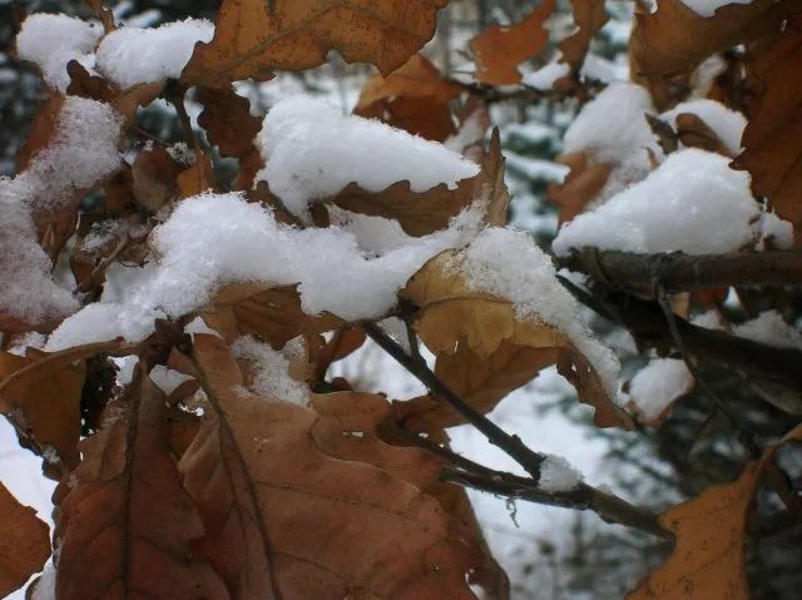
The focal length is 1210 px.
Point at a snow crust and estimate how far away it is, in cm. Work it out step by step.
Position in the image: (261, 257)
Endpoints: (50, 336), (479, 227)
Size in pixels = sqrt((479 - 50)**2 + (336 - 227)**2) = 443 px
Physical size ~ 12.3 cm
Depth = focal length * physical size / size in pixels = 1210 * 12.3 / 443 = 33.6 cm
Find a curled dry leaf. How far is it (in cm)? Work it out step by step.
Position in the image: (488, 348)
Endpoints: (400, 296), (620, 418)
Size in pixels = sqrt((620 - 400)**2 + (418 - 296)**2) = 252 px
Physical size ~ 7.0 cm
Depth = focal length * physical size / size in pixels = 1210 * 7.0 / 252 = 33.6 cm
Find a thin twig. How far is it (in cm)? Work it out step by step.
Position in the image: (458, 403)
Endpoints: (362, 323), (539, 470)
Size in pixels = sqrt((539 - 362)**2 + (470 - 323)**2) = 230 px
Physical size ~ 7.2 cm
Depth = focal length * physical size / size in pixels = 1210 * 7.2 / 230 = 37.9 cm
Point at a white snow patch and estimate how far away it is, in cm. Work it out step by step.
Position in the image: (346, 154)
Endpoints: (258, 144), (476, 167)
Size in pixels = sqrt((476 - 258)**2 + (167 - 144)**2) = 219 px
Physical size ~ 6.9 cm
Depth = focal length * physical size / size in pixels = 1210 * 6.9 / 219 = 38.1 cm
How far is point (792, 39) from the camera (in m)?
0.363
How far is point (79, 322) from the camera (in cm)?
34.6
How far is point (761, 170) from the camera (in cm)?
37.3
